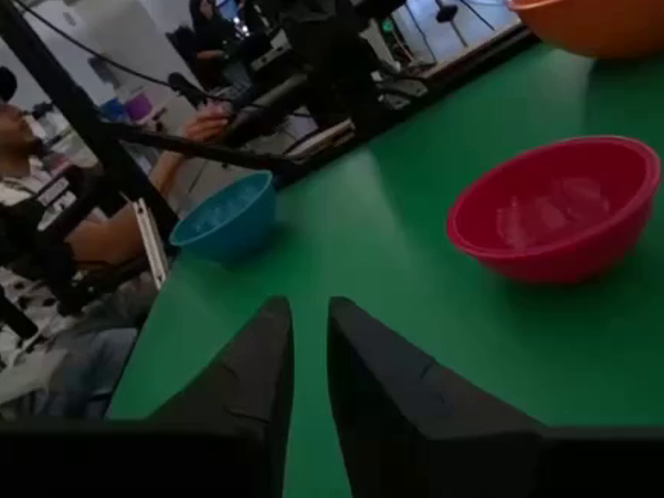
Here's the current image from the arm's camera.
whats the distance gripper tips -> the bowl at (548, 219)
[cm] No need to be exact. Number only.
29
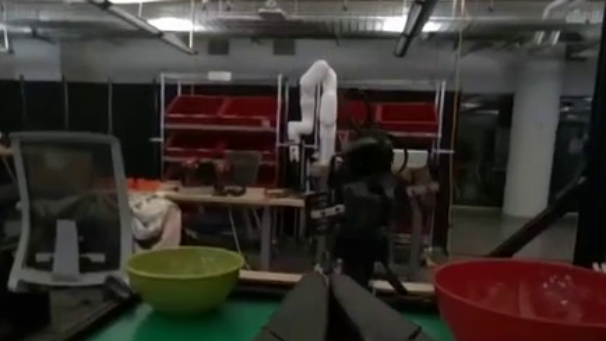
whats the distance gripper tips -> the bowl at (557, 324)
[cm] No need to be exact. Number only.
43
